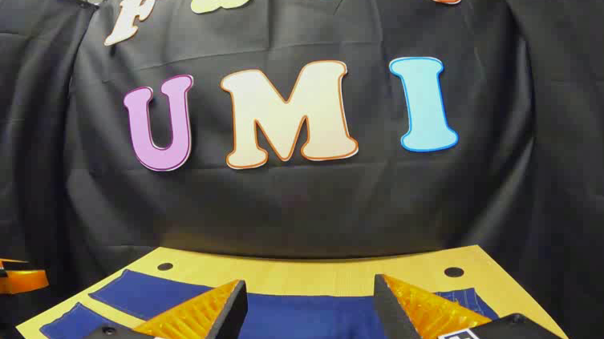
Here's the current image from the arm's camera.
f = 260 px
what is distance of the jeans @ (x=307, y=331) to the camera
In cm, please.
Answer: 40.9 centimetres.
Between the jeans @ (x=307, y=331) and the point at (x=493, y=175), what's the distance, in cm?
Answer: 67.0 centimetres.
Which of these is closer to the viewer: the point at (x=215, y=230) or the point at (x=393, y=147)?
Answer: The point at (x=393, y=147).
